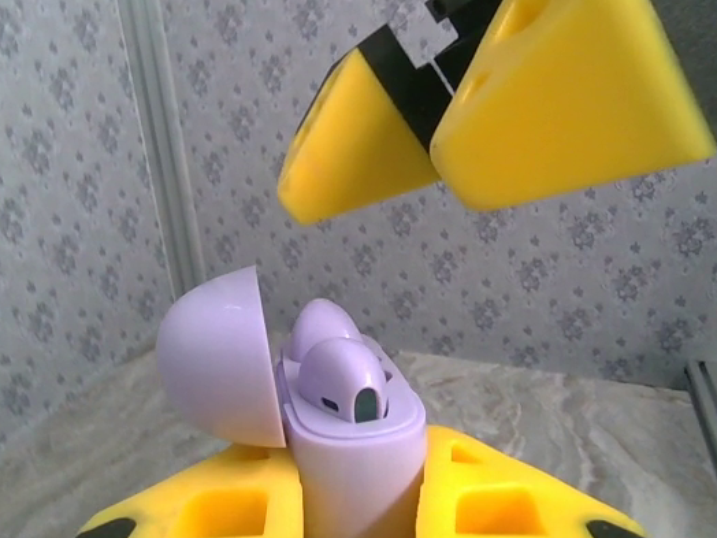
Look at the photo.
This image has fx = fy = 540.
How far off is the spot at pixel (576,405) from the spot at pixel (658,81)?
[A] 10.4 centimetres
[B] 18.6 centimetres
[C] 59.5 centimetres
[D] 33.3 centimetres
C

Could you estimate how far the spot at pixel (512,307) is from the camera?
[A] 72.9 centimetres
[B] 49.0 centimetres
A

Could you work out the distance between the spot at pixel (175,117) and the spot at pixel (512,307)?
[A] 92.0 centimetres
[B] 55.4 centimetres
B

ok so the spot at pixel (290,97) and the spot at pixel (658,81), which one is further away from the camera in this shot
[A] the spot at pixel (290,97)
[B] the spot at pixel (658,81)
A

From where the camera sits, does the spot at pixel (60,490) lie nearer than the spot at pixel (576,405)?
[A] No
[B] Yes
B

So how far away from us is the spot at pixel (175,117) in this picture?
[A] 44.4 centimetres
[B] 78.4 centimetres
B

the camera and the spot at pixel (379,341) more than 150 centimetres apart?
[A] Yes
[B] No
B

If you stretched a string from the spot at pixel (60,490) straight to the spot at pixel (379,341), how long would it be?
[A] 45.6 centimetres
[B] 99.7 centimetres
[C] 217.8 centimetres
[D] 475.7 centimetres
A

